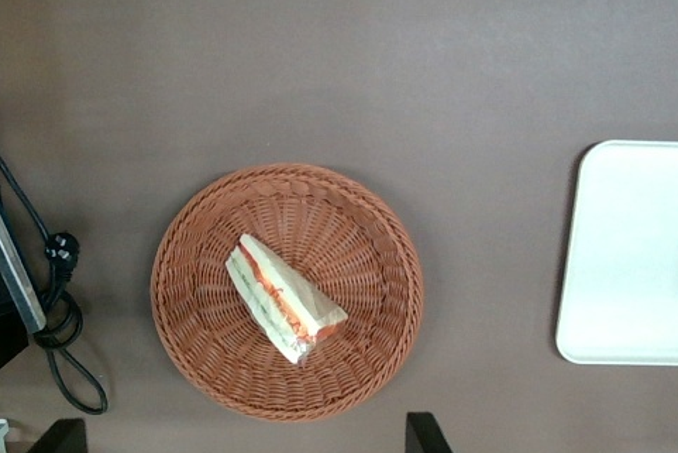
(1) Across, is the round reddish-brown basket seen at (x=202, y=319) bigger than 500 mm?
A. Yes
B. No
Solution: B.
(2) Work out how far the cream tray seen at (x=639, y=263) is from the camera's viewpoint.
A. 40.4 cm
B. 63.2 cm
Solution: B.
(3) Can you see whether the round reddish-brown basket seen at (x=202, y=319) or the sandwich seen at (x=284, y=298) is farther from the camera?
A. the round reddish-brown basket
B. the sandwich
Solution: A.
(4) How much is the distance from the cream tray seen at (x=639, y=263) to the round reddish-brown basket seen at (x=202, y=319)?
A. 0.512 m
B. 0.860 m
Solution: A.
